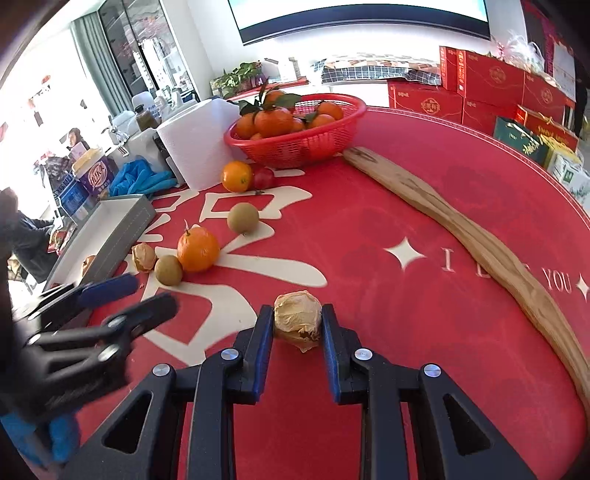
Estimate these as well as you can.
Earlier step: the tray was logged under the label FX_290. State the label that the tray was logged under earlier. The tray was logged under the label FX_290.
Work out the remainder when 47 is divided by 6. The remainder is 5.
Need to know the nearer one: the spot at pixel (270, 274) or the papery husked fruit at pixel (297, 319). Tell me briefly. I'd say the papery husked fruit at pixel (297, 319).
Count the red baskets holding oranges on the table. There is one red basket holding oranges.
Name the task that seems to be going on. Picking up a small, papery tan item
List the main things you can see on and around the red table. There is a red basket of oranges, some loose fruit, a white tissue roll or container, a grey tray, a long wooden stick, red boxes and black gripper jaws.
